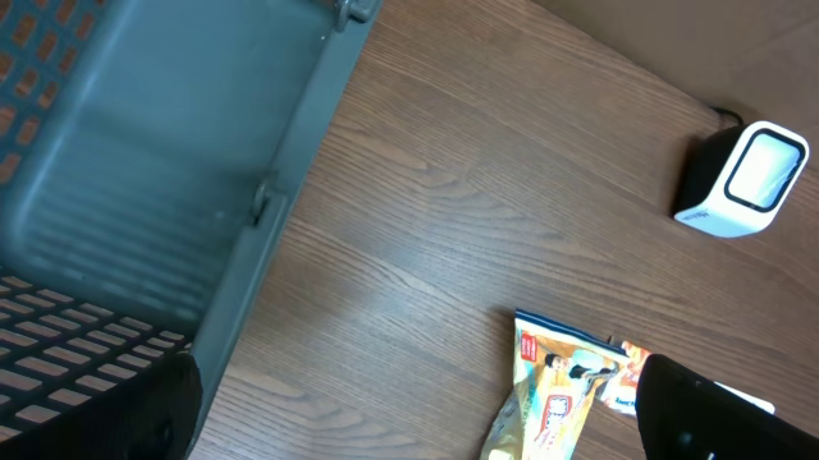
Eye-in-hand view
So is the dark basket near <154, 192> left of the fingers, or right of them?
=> From what I can see, left.
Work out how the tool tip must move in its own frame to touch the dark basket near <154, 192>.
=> The gripper should go 26.7 cm left, 7.9 cm down and 32.8 cm forward.
